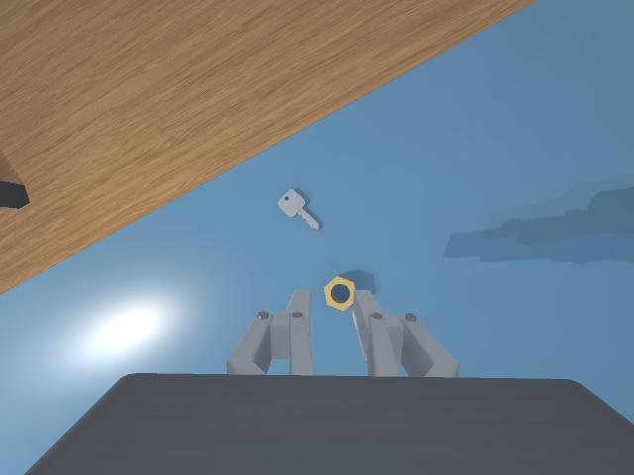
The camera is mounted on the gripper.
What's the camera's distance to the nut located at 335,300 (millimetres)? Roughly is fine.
218mm

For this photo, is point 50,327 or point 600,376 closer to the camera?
Point 600,376

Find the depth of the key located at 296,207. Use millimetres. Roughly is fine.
234mm

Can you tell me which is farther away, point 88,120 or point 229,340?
Point 88,120

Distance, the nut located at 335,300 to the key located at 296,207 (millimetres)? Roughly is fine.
91mm

